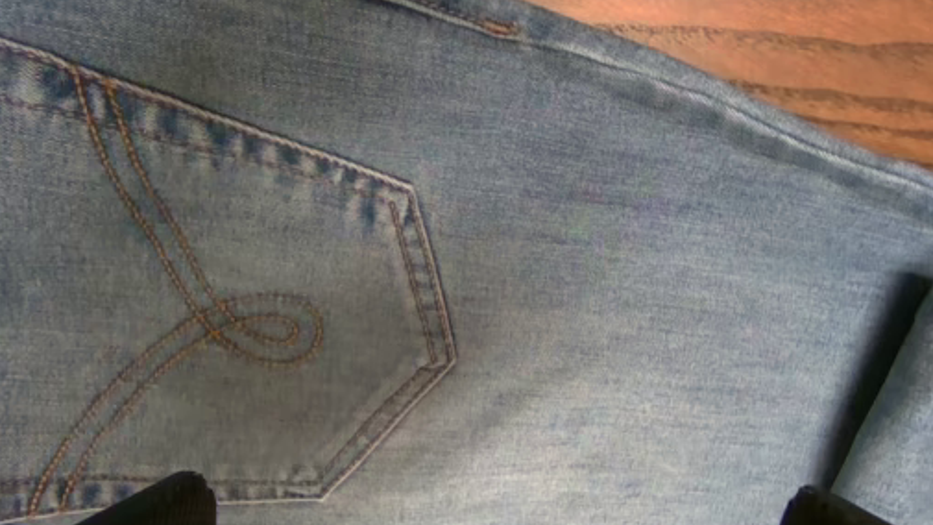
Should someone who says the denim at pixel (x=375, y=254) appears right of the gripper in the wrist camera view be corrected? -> yes
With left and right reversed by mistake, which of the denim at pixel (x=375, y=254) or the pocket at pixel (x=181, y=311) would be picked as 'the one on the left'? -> the denim
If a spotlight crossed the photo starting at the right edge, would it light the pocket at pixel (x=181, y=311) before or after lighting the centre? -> after
